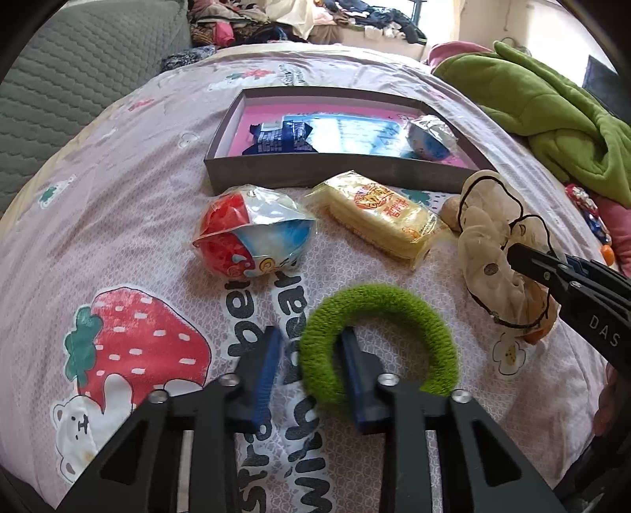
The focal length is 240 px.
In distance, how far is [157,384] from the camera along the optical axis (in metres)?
0.101

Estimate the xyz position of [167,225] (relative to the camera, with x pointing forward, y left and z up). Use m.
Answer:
(0.166, 0.114, 0.036)

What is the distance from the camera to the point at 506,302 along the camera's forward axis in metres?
0.107

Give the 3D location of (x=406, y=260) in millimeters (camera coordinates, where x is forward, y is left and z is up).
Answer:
(149, -61, 6)

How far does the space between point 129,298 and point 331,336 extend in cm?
13.1

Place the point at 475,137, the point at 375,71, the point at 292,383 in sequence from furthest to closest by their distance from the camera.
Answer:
the point at 375,71
the point at 475,137
the point at 292,383

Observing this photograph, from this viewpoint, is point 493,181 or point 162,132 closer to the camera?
point 493,181

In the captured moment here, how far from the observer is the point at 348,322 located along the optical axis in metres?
0.123

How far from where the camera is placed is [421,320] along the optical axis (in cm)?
11.3

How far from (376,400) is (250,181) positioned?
0.596 ft

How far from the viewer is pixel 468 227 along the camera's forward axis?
0.415 ft

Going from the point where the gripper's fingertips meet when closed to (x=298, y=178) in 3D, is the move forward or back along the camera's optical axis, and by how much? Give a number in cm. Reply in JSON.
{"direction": "forward", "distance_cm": 6.1}

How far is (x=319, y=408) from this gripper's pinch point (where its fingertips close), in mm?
41

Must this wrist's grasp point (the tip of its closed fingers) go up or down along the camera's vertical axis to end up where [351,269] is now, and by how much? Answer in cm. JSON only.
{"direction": "up", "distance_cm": 3.5}

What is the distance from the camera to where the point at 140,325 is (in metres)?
0.118

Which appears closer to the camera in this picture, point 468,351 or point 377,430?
point 377,430

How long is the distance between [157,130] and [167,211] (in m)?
0.209

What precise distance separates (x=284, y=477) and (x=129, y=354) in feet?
0.352

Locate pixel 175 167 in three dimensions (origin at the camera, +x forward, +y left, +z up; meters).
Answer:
(0.208, 0.141, 0.106)

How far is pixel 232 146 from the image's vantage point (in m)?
0.232

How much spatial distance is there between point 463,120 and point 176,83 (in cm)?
69.2

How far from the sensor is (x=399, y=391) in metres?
0.070

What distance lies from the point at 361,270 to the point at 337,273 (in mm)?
15

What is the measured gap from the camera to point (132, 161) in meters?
0.215

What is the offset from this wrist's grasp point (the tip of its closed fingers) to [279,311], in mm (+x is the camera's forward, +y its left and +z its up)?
(1, 17, 13)

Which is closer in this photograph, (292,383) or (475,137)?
(292,383)

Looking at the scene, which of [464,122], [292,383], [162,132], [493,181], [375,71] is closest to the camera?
[292,383]
